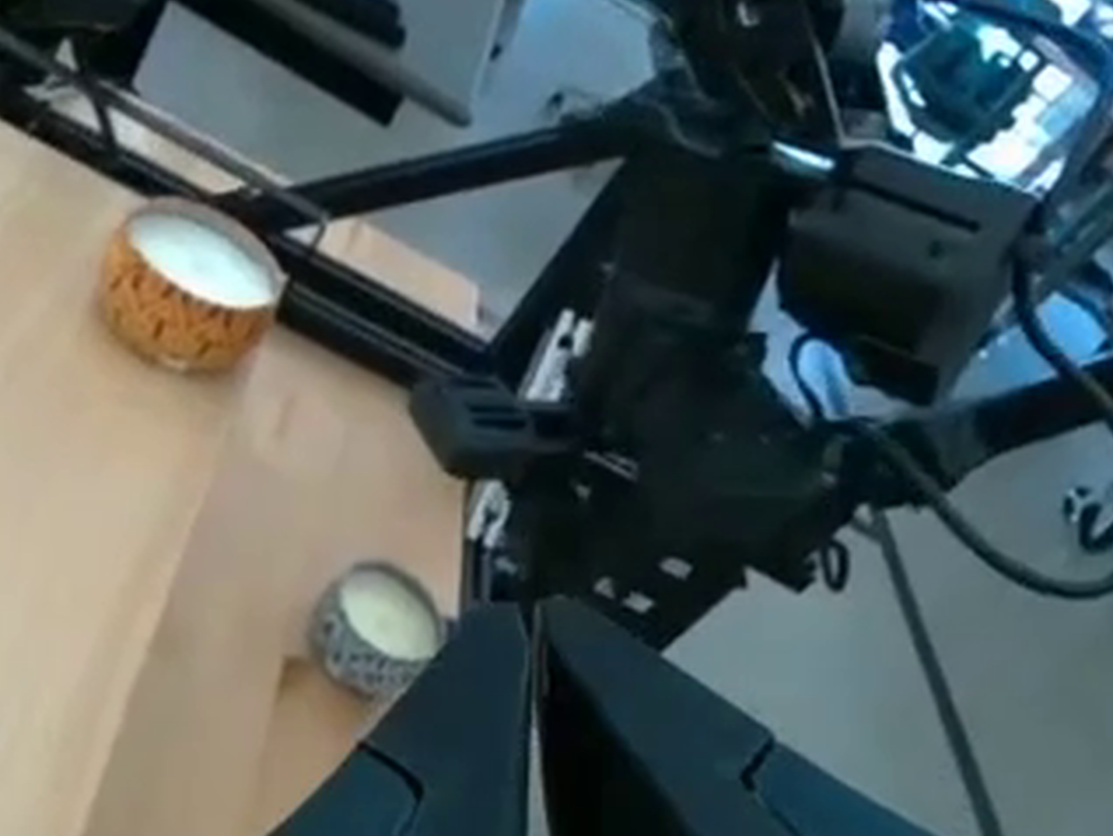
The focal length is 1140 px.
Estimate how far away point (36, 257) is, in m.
0.405
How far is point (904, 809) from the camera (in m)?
2.196
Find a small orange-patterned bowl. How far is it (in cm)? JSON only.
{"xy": [190, 274], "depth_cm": 38.7}
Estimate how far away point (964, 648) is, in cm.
278.5
